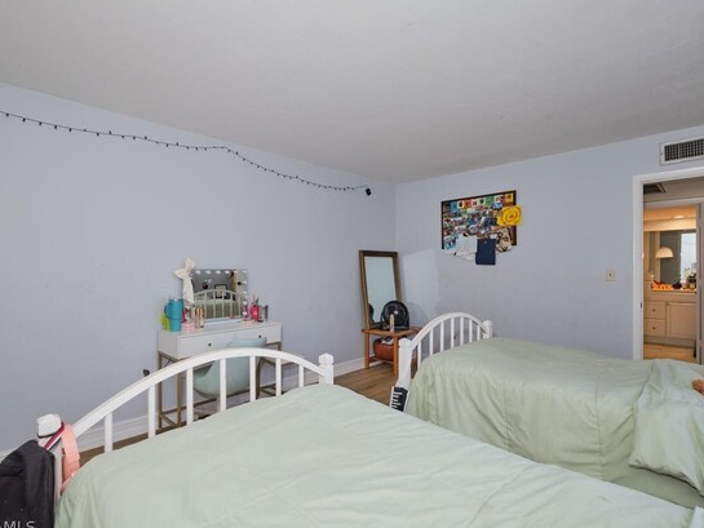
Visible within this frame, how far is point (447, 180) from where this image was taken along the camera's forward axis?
4373mm

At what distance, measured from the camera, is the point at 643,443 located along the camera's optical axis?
1445 millimetres

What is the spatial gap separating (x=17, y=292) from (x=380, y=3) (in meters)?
2.61

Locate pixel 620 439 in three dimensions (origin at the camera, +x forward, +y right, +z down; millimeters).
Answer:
(1602, 1156, 755)

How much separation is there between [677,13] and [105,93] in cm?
303

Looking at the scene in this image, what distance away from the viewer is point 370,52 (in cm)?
189

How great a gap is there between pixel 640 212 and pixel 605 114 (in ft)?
3.41

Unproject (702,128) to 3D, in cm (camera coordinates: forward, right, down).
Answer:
(283, 267, -103)

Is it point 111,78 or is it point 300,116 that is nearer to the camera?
point 111,78

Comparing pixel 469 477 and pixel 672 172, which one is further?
pixel 672 172

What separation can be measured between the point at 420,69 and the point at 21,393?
306 centimetres

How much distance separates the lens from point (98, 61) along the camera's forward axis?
6.59 ft

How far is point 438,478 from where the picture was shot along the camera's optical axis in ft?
3.32

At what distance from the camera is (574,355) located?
240 cm

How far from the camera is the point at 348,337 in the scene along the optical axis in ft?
14.1

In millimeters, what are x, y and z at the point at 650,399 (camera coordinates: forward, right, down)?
(1569, 1258, 572)

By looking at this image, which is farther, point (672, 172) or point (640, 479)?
point (672, 172)

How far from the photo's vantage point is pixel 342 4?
1554 mm

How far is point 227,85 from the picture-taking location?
226 cm

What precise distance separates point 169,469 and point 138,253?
7.11 feet

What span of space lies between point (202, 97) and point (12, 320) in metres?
1.79

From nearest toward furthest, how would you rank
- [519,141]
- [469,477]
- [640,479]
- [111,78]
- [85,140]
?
1. [469,477]
2. [640,479]
3. [111,78]
4. [85,140]
5. [519,141]

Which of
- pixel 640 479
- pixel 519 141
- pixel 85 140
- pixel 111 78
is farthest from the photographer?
pixel 519 141
